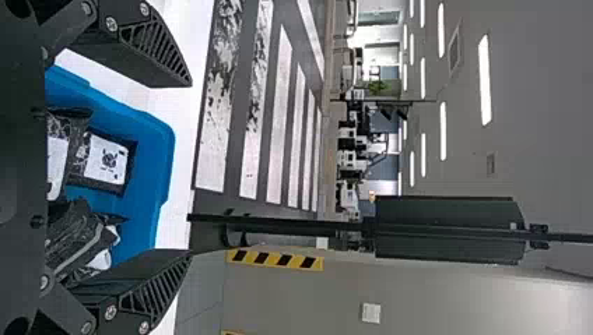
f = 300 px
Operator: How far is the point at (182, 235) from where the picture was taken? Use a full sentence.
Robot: The distance from the camera to the point at (182, 235) is 64.2 cm.
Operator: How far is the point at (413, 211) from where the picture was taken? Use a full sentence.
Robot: The distance from the camera to the point at (413, 211) is 159.2 cm.
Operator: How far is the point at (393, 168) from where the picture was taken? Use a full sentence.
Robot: The distance from the camera to the point at (393, 168) is 1114.9 cm.
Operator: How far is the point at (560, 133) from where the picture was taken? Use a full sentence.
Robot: The distance from the camera to the point at (560, 133) is 257.8 cm.
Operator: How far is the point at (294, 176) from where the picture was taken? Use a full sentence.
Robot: The distance from the camera to the point at (294, 176) is 462.2 cm.
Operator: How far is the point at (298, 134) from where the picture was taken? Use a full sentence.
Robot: The distance from the camera to the point at (298, 134) is 481.6 cm.
